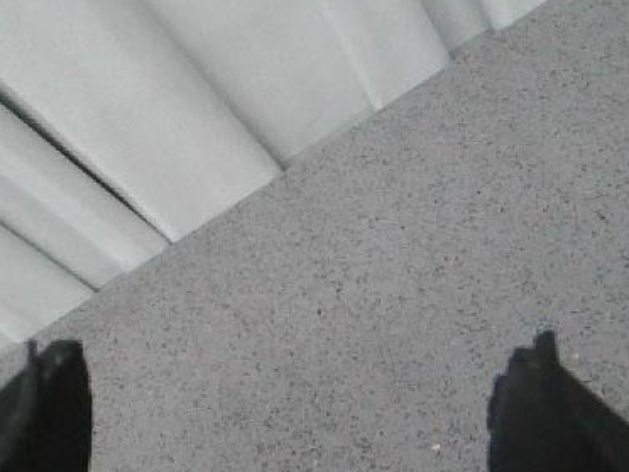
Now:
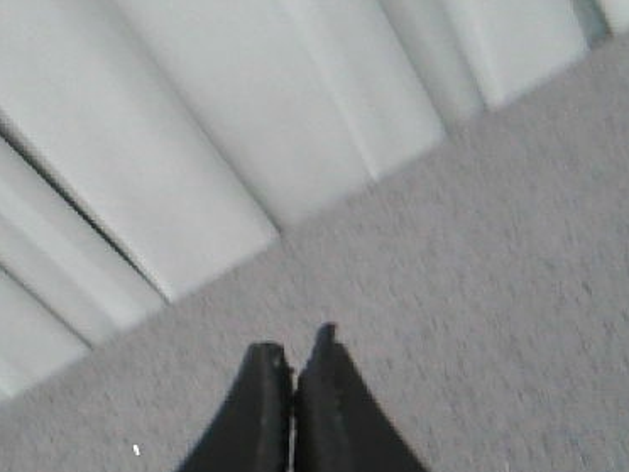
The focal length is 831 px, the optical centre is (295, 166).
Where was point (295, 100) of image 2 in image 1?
[293, 32]
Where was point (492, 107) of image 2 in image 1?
[499, 29]
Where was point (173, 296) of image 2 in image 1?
[177, 239]
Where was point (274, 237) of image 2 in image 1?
[277, 174]
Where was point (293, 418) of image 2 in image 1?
on the gripper
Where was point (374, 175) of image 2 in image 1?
[378, 105]
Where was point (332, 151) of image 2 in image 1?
[333, 83]
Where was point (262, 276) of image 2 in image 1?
[267, 214]
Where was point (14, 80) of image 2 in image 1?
out of view
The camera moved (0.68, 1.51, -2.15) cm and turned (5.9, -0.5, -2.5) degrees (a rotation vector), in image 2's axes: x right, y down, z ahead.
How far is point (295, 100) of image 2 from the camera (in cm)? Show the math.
Match in image 1: (293, 32)
Lens distortion: small
With the camera's turn undone = (293, 32) rotated by (-5.9, 0.5, 2.5) degrees = (304, 119)
Disparity in y = 119 - 100 = 19 px
Pixels from centre = 119 - 166 = -47 px
Depth = (focal length × move down - pixels from centre × move ahead) / disparity = (831 × 1.51 - (-47) × (-2.15)) / 19 = (1254.81 - 101.05) / 19 = 1153.76 / 19 = 60.7 cm
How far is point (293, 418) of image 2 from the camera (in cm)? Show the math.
Match in image 1: it moves with the camera, so can't triangulate
Estimated depth ≈ 9.8 cm
